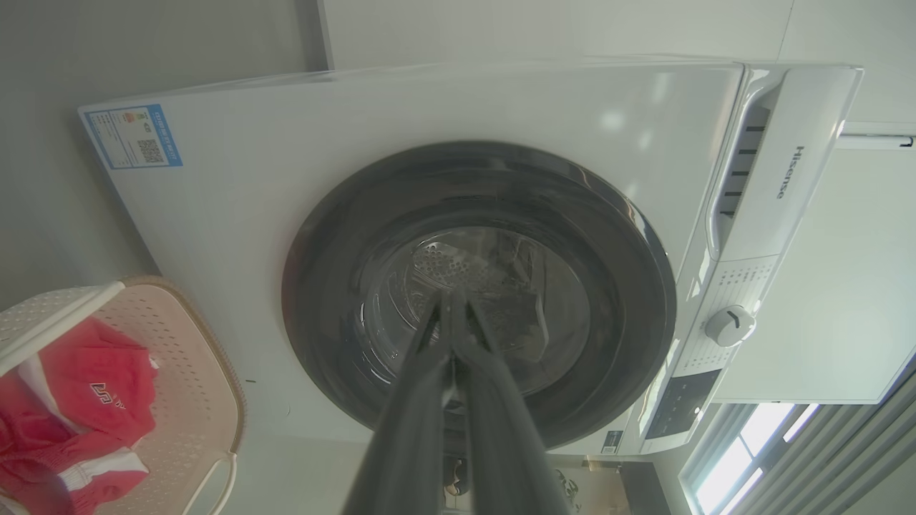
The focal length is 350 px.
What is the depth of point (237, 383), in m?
0.477
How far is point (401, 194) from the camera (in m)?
0.355
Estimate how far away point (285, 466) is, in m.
0.846
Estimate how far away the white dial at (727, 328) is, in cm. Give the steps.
Actual size ≈ 5.5 cm
Endpoints: (715, 341), (746, 310)
Apparent size = √((746 − 715)² + (341 − 310)²) = 44 px
Depth = focal length × actual size ÷ apparent size = 350 × 5.5 ÷ 44 = 43.8 cm
